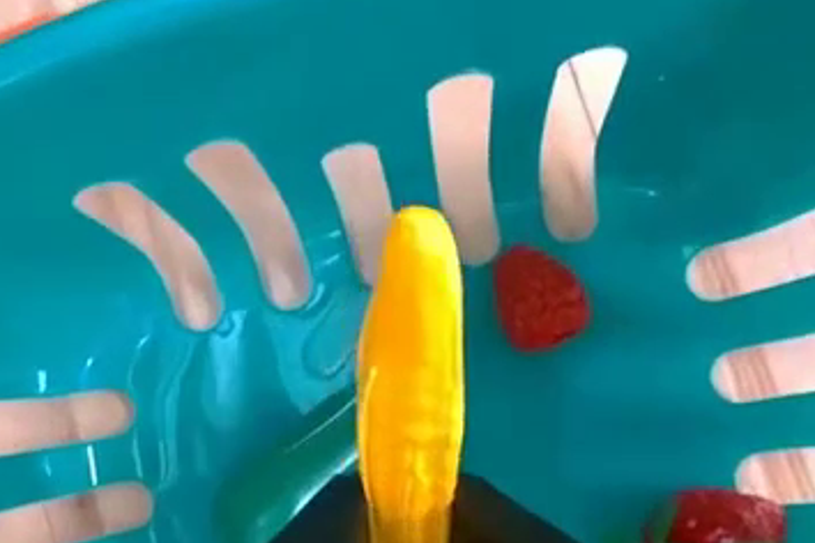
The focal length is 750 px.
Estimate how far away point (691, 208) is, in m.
0.185
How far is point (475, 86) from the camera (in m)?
0.149
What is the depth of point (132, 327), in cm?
20.8
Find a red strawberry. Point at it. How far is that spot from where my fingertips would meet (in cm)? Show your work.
Where the fingertips would meet: pixel (413, 504), depth ≈ 10.9 cm
Red strawberry: pixel (544, 316), depth ≈ 19.0 cm
Forward = object depth − fingertip depth = 19.0 − 10.9 = 8.1 cm
Right of the fingertips ≈ 4.1 cm
Down from the fingertips ≈ -3.4 cm
Distance = √(forward² + right² + down²) = √(8.1² + 4.1² + (-3.4)²) = 9.7 cm
